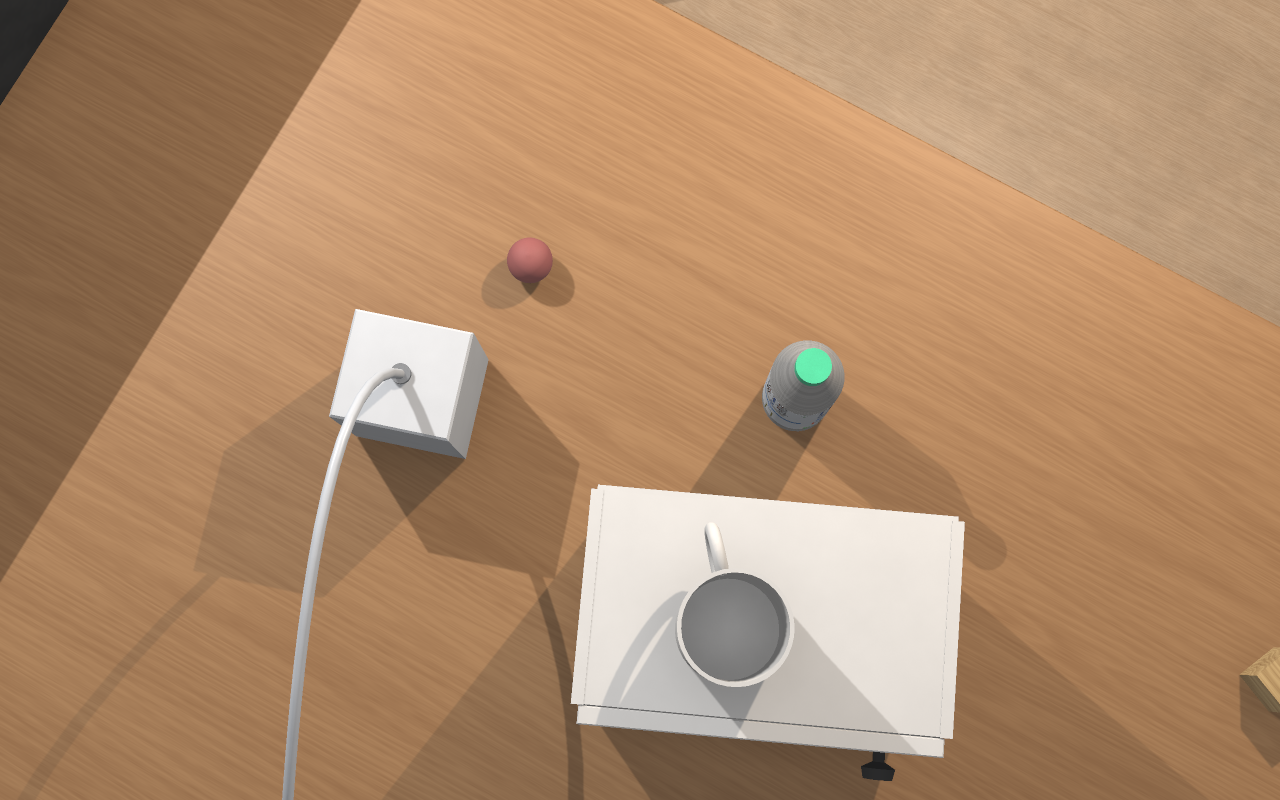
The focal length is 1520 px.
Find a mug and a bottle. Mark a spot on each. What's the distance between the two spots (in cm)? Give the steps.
Mug: pixel (733, 622), depth: about 113.3 cm
Bottle: pixel (802, 385), depth: about 127.6 cm
Gap across the image: about 19.1 cm
Depth gap = 127.6 - 113.3 = 14.3 cm
Total distance = sqrt(gap across the image^2 + depth gap^2) = sqrt(19.1^2 + 14.3^2) = 23.9 cm
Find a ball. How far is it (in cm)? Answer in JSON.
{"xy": [529, 260], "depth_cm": 139.8}
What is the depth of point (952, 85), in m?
2.170
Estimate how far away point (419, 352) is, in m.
1.301
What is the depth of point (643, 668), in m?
1.132
